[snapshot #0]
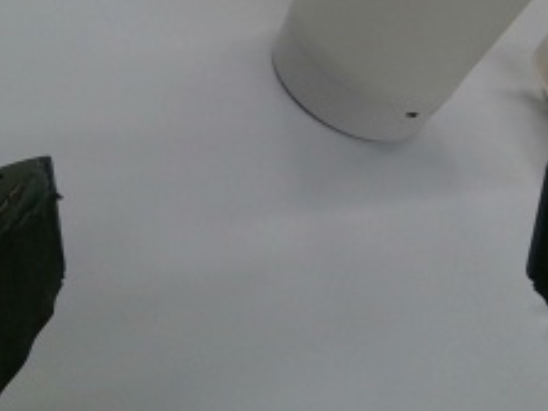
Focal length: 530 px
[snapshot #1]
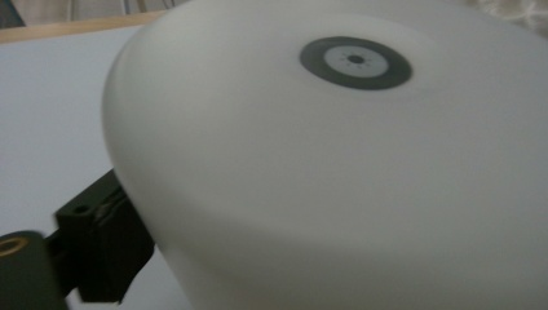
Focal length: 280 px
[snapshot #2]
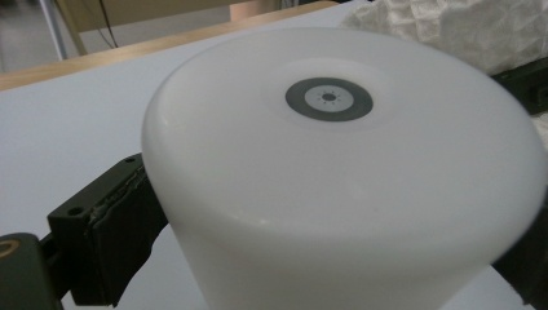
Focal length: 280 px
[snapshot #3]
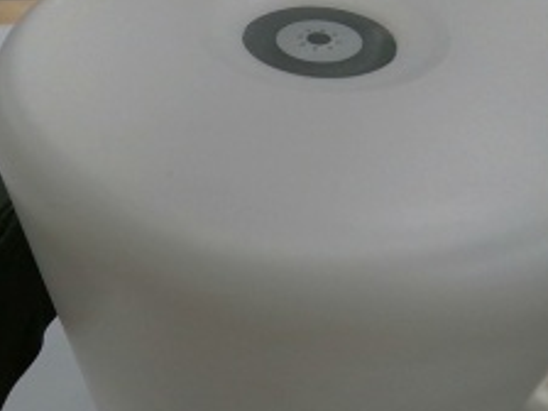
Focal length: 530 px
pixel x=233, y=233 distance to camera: 0.050m.
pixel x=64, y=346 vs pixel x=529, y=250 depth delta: 0.141m.
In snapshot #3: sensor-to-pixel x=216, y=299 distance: 0.051m.
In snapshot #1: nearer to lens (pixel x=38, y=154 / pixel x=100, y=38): Pixel x=38, y=154.
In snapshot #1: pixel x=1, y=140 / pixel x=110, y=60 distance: 0.117m.
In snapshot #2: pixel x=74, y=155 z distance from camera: 0.218m.
